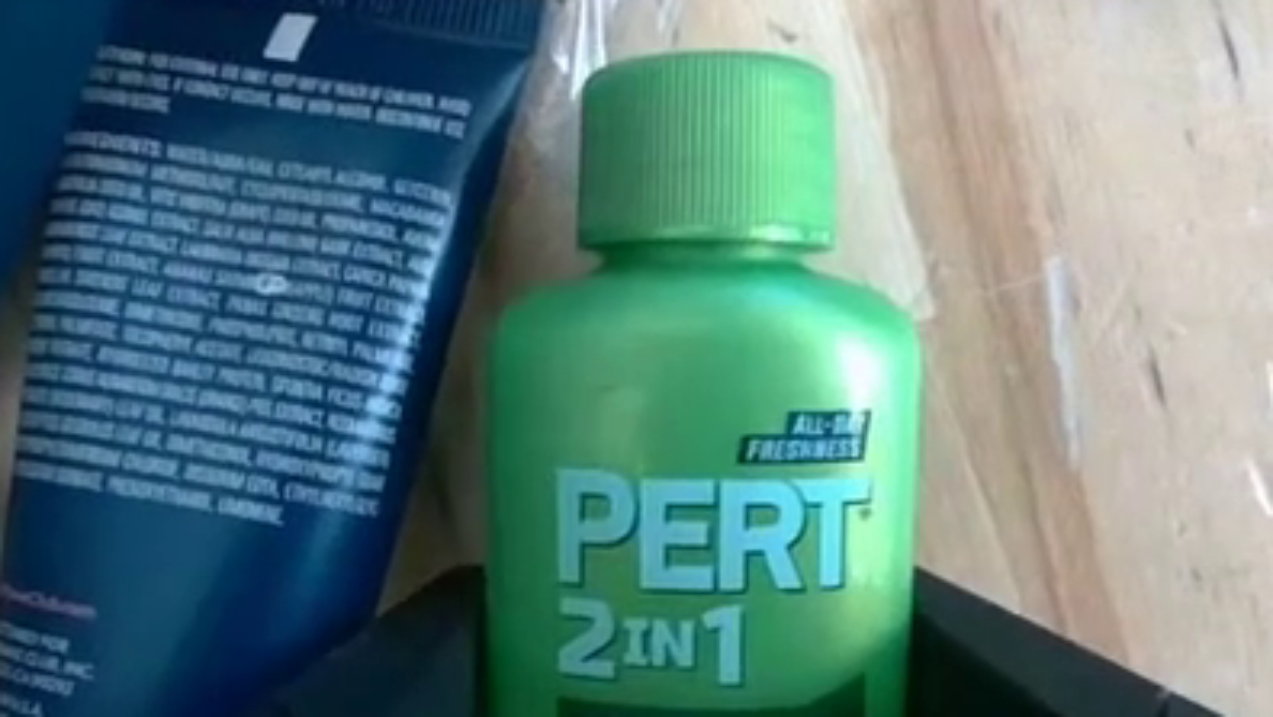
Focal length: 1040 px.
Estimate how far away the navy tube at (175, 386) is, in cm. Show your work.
Real span ≈ 3.4 cm
Opposite edges: (26, 345), (419, 455)
Span in the image = √((419 - 26)² + (455 - 345)²) = 408 px
Depth = focal length × real span / span in the image = 1040 × 3.4 / 408 = 8.7 cm
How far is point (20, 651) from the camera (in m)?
0.083
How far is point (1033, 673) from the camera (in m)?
0.077
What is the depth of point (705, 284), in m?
0.082
